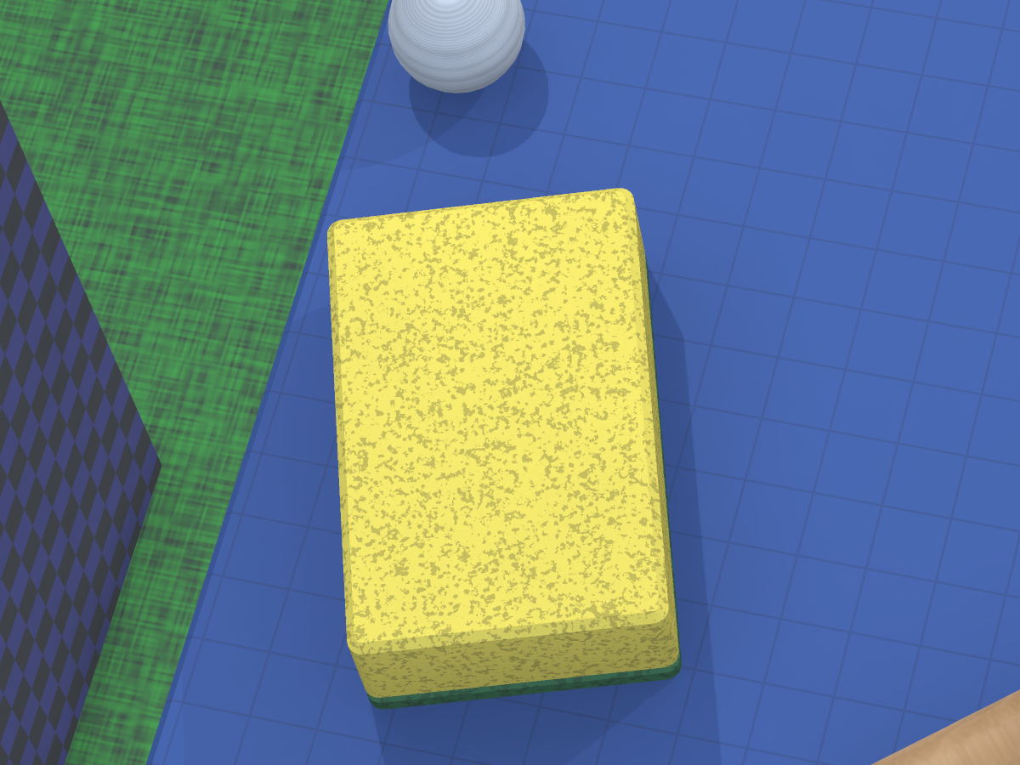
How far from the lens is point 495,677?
1.035 metres

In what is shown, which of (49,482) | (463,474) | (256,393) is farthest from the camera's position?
(256,393)

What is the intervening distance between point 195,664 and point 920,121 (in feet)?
0.716

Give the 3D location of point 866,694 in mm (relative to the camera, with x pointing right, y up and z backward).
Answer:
(81, -71, -1036)

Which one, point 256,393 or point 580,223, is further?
point 256,393

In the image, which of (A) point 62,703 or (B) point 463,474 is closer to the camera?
(B) point 463,474

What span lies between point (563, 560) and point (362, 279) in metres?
0.088

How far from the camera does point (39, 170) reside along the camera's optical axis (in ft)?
6.055

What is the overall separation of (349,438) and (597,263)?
7.1 centimetres

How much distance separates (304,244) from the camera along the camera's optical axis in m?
1.815

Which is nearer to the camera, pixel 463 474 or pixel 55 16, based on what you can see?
pixel 463 474

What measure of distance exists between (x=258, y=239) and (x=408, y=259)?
0.762 m

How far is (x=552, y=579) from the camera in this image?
1020 mm

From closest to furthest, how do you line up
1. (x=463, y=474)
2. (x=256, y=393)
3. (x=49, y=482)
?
1. (x=463, y=474)
2. (x=49, y=482)
3. (x=256, y=393)

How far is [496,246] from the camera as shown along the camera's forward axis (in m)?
1.060

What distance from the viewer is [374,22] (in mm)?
1857

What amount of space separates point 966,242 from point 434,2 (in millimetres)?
139

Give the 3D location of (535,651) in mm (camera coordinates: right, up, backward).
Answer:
(6, -60, -1024)

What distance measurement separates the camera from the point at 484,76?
3.617 ft

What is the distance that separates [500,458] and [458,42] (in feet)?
0.379

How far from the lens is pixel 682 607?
1.051 meters

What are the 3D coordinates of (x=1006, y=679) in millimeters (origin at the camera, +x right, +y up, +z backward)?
(112, -67, -1033)

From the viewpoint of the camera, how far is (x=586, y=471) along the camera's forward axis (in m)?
1.031
